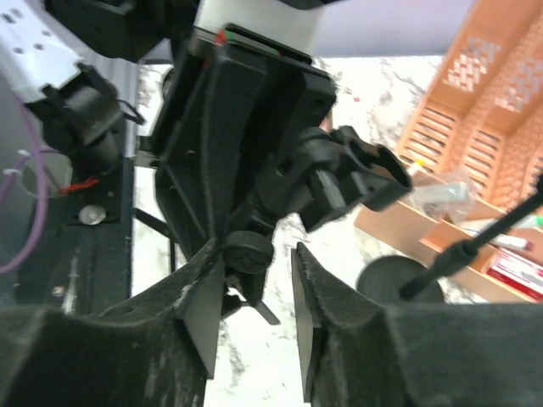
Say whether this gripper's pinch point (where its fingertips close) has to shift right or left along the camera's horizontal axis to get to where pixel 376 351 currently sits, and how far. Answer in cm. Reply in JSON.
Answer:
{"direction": "right", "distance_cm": 2.0}

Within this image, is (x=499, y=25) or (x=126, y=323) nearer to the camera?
(x=126, y=323)

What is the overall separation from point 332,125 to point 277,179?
1.402ft

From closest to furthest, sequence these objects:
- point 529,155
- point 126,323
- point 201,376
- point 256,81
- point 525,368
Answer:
point 525,368
point 126,323
point 201,376
point 256,81
point 529,155

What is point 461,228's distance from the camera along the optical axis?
1.376ft

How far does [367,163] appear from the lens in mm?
146

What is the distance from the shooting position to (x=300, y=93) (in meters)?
0.15

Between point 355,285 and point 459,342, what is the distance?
40.5cm

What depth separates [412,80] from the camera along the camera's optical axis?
0.66 m

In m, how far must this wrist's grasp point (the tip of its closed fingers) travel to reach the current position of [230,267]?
0.02

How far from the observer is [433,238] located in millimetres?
434

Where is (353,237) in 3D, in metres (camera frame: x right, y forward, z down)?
(0.108, 0.455, 0.044)

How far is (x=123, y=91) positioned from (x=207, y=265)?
552 mm

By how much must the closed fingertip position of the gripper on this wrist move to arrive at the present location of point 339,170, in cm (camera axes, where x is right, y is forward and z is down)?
(3.2, -1.8, -3.3)

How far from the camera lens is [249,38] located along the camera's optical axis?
14.4 cm

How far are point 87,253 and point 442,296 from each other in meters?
0.44

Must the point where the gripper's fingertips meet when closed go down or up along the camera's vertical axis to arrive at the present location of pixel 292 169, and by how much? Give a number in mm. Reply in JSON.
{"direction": "up", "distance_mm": 33}

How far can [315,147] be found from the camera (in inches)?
4.66

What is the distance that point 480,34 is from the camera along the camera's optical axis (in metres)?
0.49

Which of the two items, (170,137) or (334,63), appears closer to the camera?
(170,137)

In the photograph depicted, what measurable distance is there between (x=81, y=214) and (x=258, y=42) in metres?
0.38

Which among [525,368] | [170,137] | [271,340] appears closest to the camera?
[525,368]

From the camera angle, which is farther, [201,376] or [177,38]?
[177,38]

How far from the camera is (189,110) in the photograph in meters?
0.15

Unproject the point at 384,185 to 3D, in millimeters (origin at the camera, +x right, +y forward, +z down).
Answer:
(49, 147, -9)

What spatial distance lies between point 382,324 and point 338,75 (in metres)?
0.67

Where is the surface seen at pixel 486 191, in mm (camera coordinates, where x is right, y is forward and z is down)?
(332, 515, -23)
